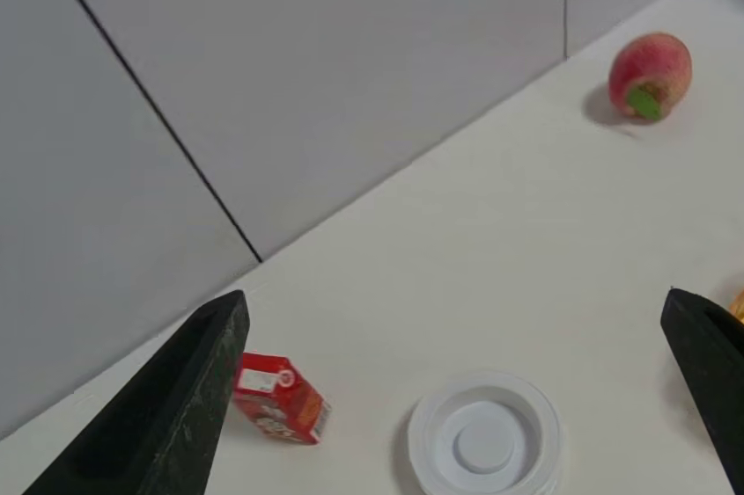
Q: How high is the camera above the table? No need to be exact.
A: roughly 0.40 metres
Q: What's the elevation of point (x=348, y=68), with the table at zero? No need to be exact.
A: roughly 0.13 metres
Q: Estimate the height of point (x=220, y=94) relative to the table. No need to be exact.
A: roughly 0.16 metres
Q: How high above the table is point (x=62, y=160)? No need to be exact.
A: roughly 0.18 metres
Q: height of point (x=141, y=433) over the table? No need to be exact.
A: roughly 0.33 metres
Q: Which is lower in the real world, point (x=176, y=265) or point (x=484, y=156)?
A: point (x=484, y=156)
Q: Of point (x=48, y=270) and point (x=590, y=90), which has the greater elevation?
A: point (x=48, y=270)
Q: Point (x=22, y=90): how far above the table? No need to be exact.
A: roughly 0.24 metres
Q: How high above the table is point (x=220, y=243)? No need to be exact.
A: roughly 0.04 metres
